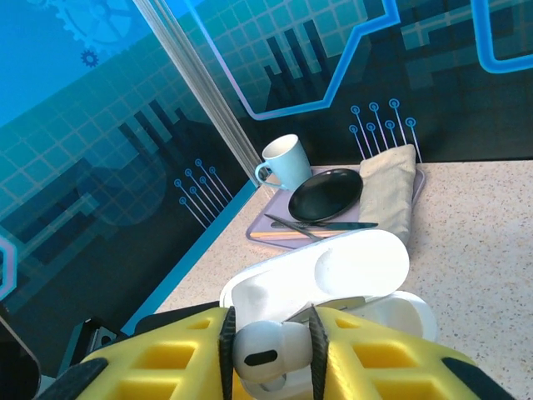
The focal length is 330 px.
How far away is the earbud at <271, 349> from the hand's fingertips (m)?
0.012
